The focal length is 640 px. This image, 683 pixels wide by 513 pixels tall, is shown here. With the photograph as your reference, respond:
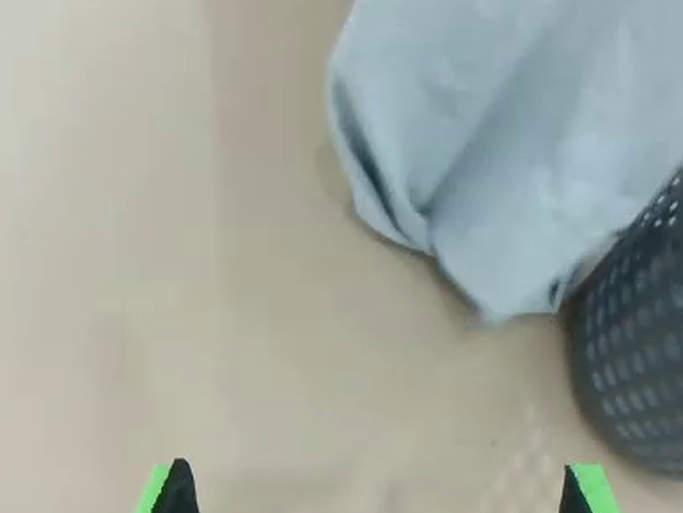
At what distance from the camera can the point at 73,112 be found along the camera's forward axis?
47.7 cm

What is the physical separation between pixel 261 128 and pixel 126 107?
110mm

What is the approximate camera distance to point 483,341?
0.44 m

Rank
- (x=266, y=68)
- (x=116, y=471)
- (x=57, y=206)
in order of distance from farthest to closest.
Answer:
(x=266, y=68), (x=57, y=206), (x=116, y=471)

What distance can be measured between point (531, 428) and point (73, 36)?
486mm

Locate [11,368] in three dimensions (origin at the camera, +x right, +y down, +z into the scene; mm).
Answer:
(-228, 73, 398)

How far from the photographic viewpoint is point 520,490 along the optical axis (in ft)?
1.33

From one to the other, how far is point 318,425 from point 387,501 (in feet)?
0.22

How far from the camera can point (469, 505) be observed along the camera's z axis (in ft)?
1.31

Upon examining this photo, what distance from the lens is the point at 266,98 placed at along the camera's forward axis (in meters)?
0.50

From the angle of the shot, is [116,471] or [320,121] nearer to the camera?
[116,471]

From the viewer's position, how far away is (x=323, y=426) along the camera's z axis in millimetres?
408

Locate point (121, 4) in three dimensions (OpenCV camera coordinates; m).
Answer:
(-0.197, -0.225, 0.522)

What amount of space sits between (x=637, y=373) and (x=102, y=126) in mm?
417

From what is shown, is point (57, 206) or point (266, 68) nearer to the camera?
point (57, 206)

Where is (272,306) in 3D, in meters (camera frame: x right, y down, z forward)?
(-0.047, 0.033, 0.435)

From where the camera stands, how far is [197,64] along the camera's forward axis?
504 millimetres

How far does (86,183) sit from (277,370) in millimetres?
201

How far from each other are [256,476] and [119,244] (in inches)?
7.37

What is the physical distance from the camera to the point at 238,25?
524 millimetres

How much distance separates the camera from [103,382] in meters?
0.40

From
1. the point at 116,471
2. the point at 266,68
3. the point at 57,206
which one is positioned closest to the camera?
the point at 116,471

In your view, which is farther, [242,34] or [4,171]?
[242,34]
